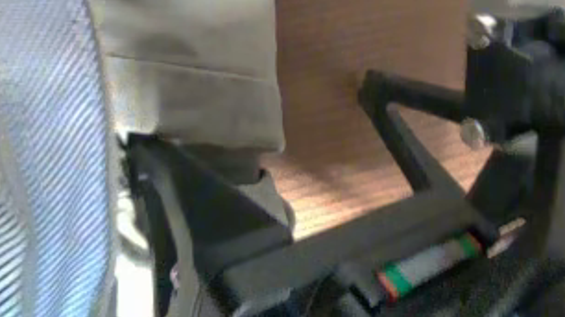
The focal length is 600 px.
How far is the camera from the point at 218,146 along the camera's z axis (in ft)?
0.63

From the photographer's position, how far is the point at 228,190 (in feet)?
0.45

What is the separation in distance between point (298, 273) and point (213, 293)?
1.7 cm

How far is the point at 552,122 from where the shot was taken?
0.10 m

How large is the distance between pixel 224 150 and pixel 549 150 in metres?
0.11

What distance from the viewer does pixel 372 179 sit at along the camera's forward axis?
25.0 centimetres

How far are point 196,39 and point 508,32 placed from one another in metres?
0.10

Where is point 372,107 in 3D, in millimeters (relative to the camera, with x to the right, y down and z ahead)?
(35, -20, 232)

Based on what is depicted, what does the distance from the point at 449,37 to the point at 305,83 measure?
0.222ft

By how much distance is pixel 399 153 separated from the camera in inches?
8.80

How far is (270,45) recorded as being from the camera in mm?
191

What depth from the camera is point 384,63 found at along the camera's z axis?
24.4 centimetres

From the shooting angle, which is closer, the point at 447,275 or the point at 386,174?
the point at 447,275

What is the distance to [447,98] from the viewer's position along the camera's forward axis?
203mm

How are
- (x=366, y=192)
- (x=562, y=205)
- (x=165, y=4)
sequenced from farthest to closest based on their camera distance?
(x=366, y=192) > (x=165, y=4) > (x=562, y=205)

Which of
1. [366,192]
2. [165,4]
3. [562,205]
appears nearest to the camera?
[562,205]

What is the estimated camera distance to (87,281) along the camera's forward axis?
4.95 inches

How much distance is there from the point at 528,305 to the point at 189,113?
10.8 cm

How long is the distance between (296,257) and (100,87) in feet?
0.17

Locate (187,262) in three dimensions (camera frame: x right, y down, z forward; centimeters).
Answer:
(-1.9, 2.1, 12.0)

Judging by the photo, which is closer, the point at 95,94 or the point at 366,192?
the point at 95,94

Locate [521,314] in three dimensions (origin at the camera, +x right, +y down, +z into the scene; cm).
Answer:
(5.2, 3.4, 12.9)

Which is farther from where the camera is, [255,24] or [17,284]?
[255,24]
